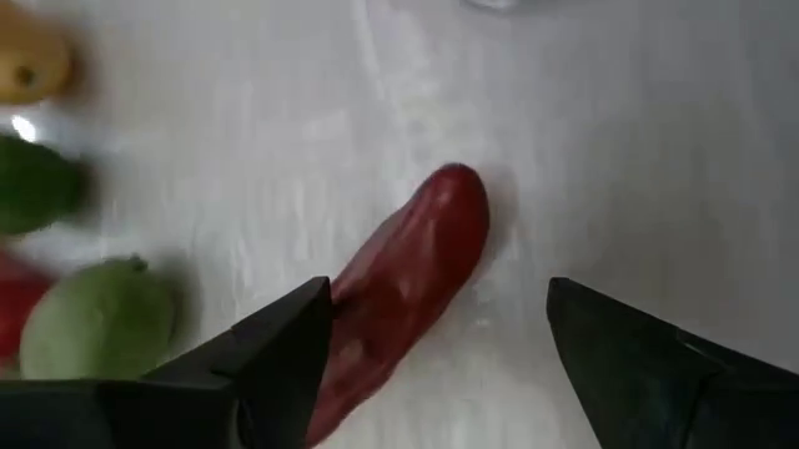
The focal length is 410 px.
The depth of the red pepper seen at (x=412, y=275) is 10.9 cm.
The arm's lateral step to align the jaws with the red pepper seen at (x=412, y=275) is 0.8 cm to the left.
